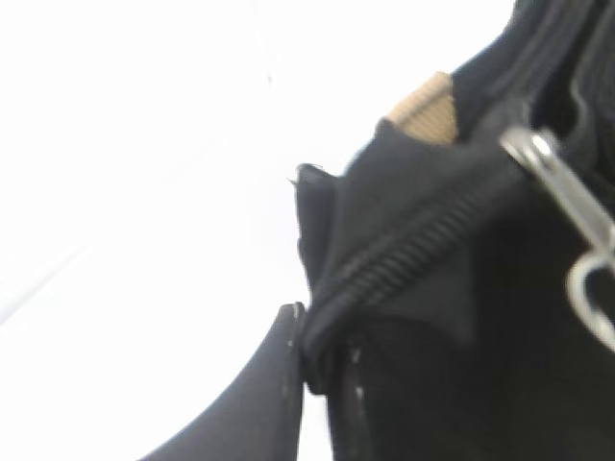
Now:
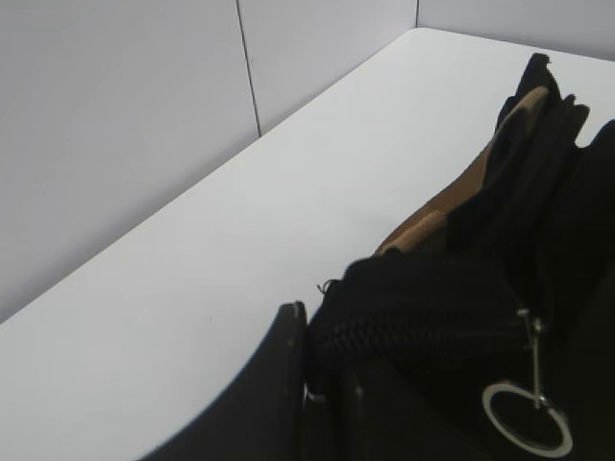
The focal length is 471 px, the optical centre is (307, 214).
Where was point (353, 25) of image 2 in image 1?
out of view
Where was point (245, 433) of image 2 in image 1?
on the gripper
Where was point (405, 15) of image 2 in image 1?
out of view
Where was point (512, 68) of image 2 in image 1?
out of view
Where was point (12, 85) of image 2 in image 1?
out of view
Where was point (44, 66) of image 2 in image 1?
out of view
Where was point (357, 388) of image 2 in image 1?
on the gripper
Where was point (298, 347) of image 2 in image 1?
on the gripper
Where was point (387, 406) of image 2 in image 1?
on the gripper
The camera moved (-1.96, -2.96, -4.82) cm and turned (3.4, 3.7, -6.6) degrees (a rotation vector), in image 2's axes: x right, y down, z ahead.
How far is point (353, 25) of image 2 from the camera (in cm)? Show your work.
In image 1: out of view, so can't triangulate
Depth ≈ 70.4 cm
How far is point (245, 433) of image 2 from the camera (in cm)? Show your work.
In image 1: it moves with the camera, so can't triangulate
Depth ≈ 6.7 cm
